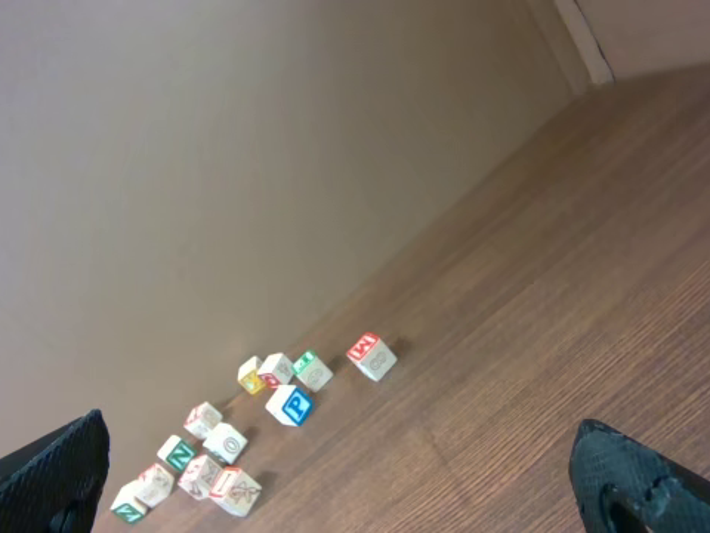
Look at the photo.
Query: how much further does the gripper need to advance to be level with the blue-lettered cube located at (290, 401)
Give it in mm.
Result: about 316 millimetres
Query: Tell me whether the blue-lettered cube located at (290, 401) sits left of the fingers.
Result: yes
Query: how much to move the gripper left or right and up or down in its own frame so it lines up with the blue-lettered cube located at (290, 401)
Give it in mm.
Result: 53 millimetres left, then 259 millimetres down
